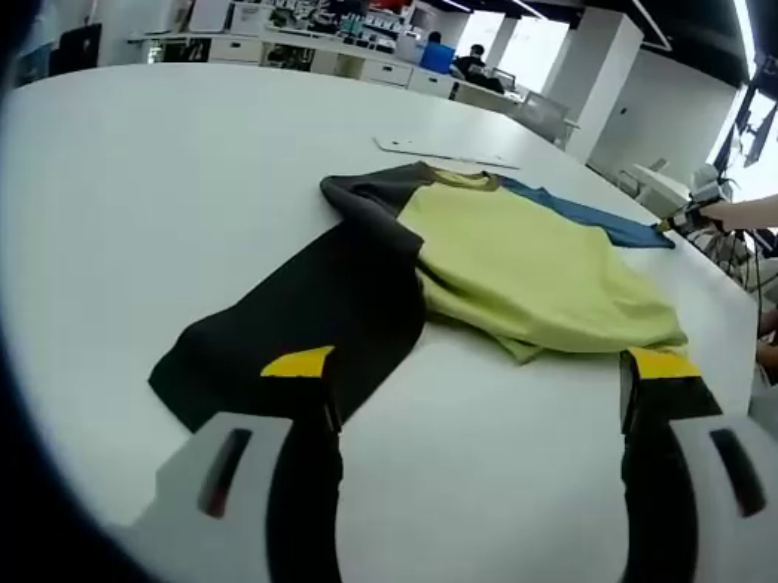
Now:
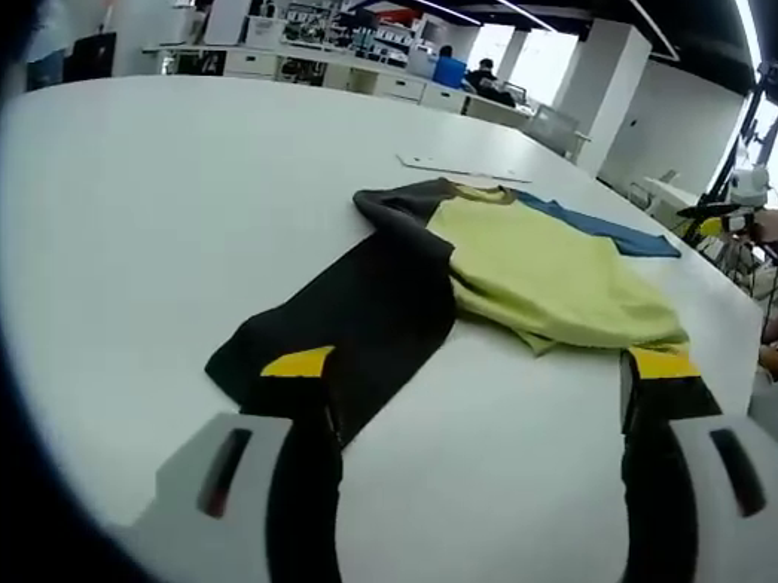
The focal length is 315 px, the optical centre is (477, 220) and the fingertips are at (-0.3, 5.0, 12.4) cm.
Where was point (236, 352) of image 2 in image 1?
[182, 359]
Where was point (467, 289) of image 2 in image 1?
[441, 287]
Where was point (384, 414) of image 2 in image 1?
[355, 421]
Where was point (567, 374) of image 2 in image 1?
[555, 381]
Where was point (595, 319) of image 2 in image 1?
[587, 319]
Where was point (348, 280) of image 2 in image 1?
[299, 281]
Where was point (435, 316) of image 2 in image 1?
[402, 318]
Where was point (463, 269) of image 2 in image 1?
[436, 265]
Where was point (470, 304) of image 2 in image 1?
[443, 305]
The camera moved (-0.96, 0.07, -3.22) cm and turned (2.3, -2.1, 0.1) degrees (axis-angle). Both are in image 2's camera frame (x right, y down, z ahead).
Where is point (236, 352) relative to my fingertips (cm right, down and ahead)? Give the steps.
In image 1: (182, 359)
Lens distortion: too large to triangulate
Depth by eye ~ 12.7 cm
Right of the camera ~ -13.7 cm
Down from the camera ~ 7.5 cm
From the fingertips = (right, down, depth) - fingertips = (-13.7, 7.5, 12.7) - (-0.3, 5.0, 12.4) = (-13.4, 2.5, 0.3) cm
Would the fingertips close on that exact spot? no
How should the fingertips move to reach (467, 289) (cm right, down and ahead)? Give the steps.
In image 1: (441, 287)
Lens distortion: small
Corrected for the turn = (441, 287) rotated by (-2.3, 2.1, -0.1) degrees = (452, 300)
Disparity in x = 452 - 467 = -15 px
Pixels from centre = 452 - 477 = -25 px
Depth = (focal length * move right - pixels from centre * move ahead) / disparity = (315 * (-0.96) - (-25) * (-3.22)) / (-15) = (-302.4 - 80.5) / (-15) = -382.9 / (-15) = 25.5 cm
Right of the camera = (x - centre x) * depth / focal length = (467 - 477) * 25.5 / 315 = -0.8 cm
Down from the camera = (y - centre y) * depth / focal length = (289 - 220) * 25.5 / 315 = 5.6 cm
From the fingertips = (right, down, depth) - fingertips = (-0.8, 5.6, 25.5) - (-0.3, 5.0, 12.4) = (-0.5, 0.6, 13.1) cm
Would the fingertips close on that exact spot? no
